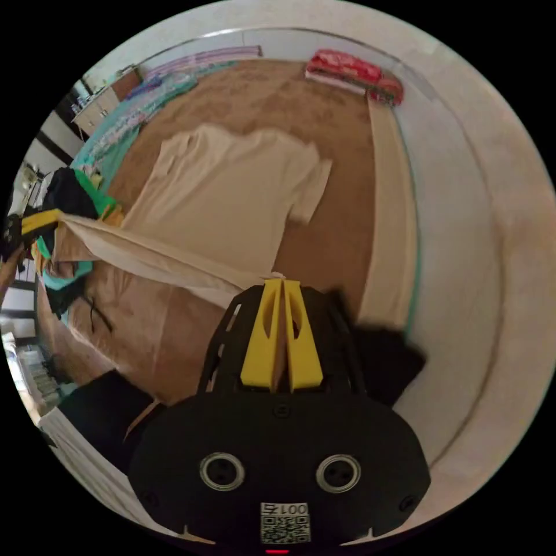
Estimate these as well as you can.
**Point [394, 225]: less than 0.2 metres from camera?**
no

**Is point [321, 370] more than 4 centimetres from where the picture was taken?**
yes

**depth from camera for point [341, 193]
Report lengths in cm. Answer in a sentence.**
The estimated depth of point [341, 193] from the camera is 42.1 centimetres.

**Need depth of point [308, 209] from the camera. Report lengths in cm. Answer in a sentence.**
From the viewpoint of this photo, point [308, 209] is 41.2 centimetres away.

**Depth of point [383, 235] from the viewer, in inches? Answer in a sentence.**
Looking through the camera, point [383, 235] is about 16.3 inches away.

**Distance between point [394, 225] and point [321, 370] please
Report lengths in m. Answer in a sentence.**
Measured point to point, point [394, 225] and point [321, 370] are 0.536 metres apart.

